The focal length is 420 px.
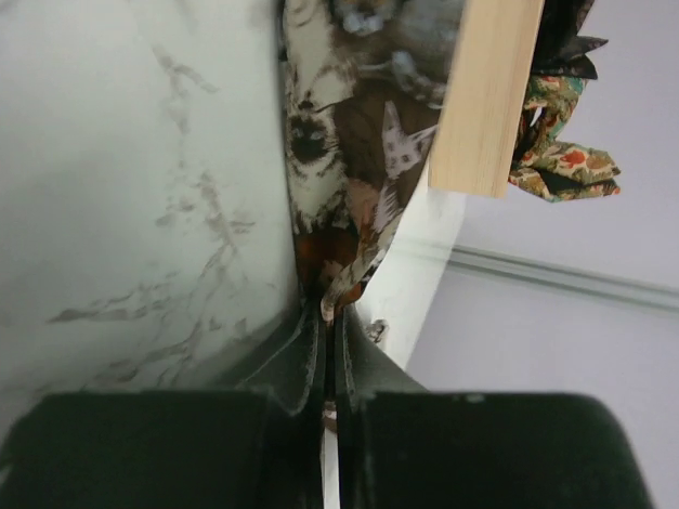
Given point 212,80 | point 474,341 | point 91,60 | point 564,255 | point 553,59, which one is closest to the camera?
point 91,60

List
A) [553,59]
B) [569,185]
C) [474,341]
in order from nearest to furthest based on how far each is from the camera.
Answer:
[553,59] < [569,185] < [474,341]

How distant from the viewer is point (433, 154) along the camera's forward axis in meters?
0.30

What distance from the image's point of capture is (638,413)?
1.396 feet

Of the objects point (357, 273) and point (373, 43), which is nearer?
point (373, 43)

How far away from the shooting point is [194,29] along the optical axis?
0.08 meters

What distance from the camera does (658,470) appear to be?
38.0 centimetres

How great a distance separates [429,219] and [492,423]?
323 mm

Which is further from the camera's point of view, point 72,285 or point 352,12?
point 352,12

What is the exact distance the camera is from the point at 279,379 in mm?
85

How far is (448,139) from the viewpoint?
0.29 metres

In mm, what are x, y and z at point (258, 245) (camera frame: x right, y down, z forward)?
(-21, -2, 111)

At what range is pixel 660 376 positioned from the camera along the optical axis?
1.502 feet

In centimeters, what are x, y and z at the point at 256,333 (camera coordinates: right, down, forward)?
(-2.4, 2.2, 12.0)

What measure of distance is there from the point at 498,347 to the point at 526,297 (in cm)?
10.5

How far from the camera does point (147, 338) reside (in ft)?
0.27

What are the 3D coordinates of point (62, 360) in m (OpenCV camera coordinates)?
(-0.043, 0.017, 0.065)

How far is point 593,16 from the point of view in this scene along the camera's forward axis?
1.422ft

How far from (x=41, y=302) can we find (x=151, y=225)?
0.02 m

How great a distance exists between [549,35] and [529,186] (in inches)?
3.67

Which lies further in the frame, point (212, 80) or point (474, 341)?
point (474, 341)

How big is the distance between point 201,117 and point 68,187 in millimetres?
30

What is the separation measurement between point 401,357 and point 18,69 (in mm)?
342
